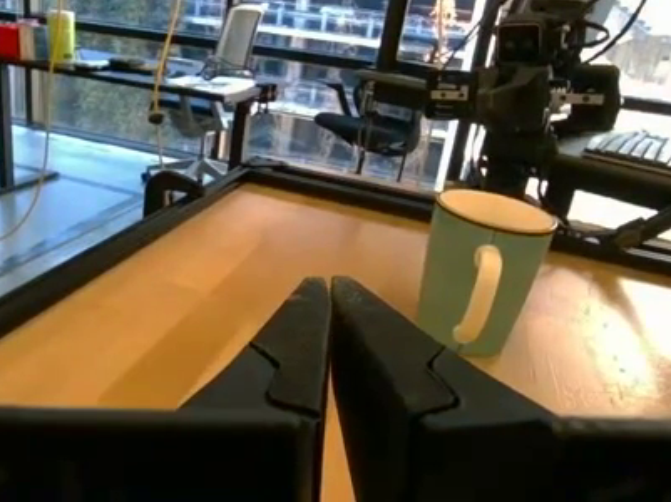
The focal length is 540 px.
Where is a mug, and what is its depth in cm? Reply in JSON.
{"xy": [489, 235], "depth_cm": 40.8}
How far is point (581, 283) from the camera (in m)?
0.625
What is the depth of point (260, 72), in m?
3.349
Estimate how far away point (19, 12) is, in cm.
374.7
